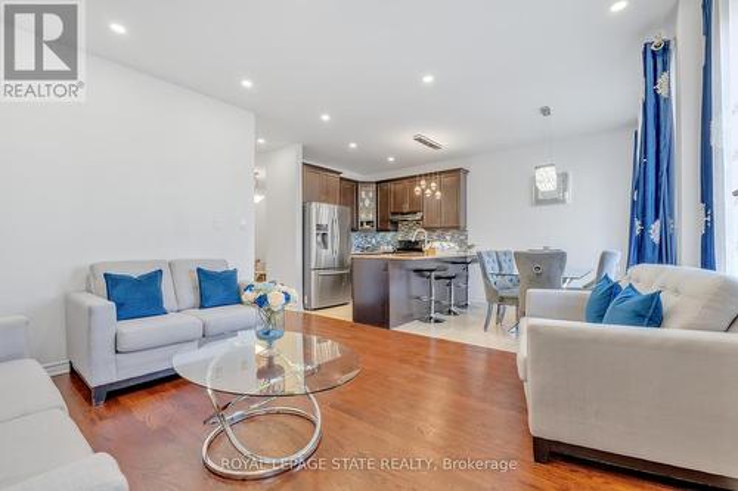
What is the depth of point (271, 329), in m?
1.966
